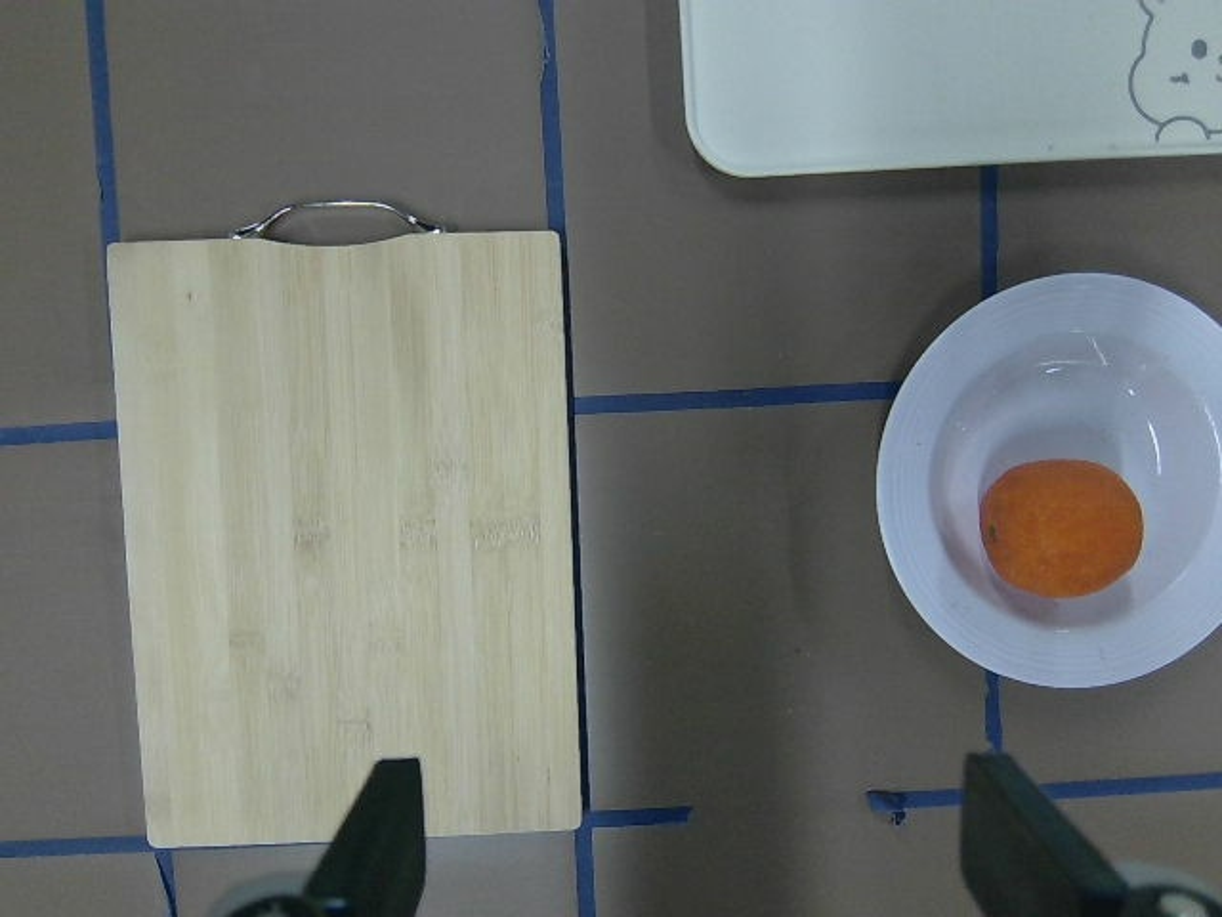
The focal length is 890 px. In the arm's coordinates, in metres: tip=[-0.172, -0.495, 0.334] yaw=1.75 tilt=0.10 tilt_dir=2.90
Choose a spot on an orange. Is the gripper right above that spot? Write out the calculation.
Orange: at (1058, 516)
Going straight down, the gripper lands at: (620, 548)
Gap right in the picture ≈ 0.219 m
Gap up in the picture ≈ 0.019 m
Picture right, in the arm's axes = (cos(yaw), sin(yaw)) = (cos(1.75), sin(1.75)) = (-0.178, 0.984)
Picture up, in the arm's axes = (-sin(yaw), cos(yaw)) = (-0.984, -0.178)
Move = gap right * picture right + gap up * picture up = 0.219 * (-0.178, 0.984) + 0.019 * (-0.984, -0.178) = (-0.058, 0.212) m
New position = tip + move = (-0.172, -0.495) + (-0.058, 0.212) = (-0.230, -0.283) m
Length of the move = sqrt((-0.058)^2 + 0.212^2) = 0.220 m
Lined up (within 0.02 m)? 0.220 >= 0.02, so no
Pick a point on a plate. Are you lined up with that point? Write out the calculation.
Plate: at (1096, 367)
Going straight down, the gripper lands at: (620, 548)
Gap right in the picture ≈ 0.265 m
Gap up in the picture ≈ 0.096 m
Picture right, in the arm's axes = (cos(yaw), sin(yaw)) = (cos(1.75), sin(1.75)) = (-0.178, 0.984)
Picture up, in the arm's axes = (-sin(yaw), cos(yaw)) = (-0.984, -0.178)
Move = gap right * picture right + gap up * picture up = 0.265 * (-0.178, 0.984) + 0.096 * (-0.984, -0.178) = (-0.142, 0.244) m
New position = tip + move = (-0.172, -0.495) + (-0.142, 0.244) = (-0.314, -0.251) m
Length of the move = sqrt((-0.142)^2 + 0.244^2) = 0.282 m
Lined up (within 0.02 m)? 0.282 >= 0.02, so no
